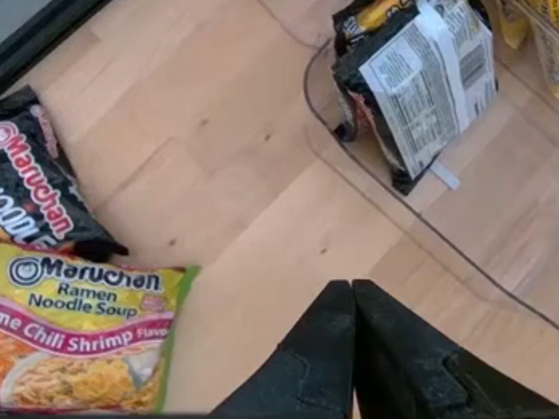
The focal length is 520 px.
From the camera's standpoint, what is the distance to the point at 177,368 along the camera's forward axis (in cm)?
39.7

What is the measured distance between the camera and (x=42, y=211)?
37.1 cm

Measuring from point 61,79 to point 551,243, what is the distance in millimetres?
419

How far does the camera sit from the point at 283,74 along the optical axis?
1.395 feet

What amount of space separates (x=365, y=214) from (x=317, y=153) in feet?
0.206

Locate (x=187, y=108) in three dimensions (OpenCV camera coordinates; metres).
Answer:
(-0.073, -0.080, 0.418)

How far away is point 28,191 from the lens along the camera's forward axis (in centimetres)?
37.2

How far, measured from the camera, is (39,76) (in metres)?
0.414

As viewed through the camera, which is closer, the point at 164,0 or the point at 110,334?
the point at 110,334

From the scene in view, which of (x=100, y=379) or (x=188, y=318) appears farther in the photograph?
(x=188, y=318)

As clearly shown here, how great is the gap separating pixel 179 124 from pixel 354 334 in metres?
0.362

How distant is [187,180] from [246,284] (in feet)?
0.308

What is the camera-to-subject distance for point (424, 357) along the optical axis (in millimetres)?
67

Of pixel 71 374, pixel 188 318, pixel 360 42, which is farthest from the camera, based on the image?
pixel 188 318

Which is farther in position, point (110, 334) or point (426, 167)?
point (426, 167)

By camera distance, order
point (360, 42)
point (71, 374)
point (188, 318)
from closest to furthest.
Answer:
point (360, 42)
point (71, 374)
point (188, 318)

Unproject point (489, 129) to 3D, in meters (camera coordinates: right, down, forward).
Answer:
(0.178, -0.068, 0.430)

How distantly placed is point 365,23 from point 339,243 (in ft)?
0.575

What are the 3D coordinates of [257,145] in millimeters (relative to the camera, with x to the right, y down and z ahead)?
(-17, -51, 418)

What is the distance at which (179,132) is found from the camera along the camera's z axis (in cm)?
41.6

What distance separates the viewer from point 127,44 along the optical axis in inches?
16.56

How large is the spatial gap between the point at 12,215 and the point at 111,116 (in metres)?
0.105

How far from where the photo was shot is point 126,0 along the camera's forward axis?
0.424 m
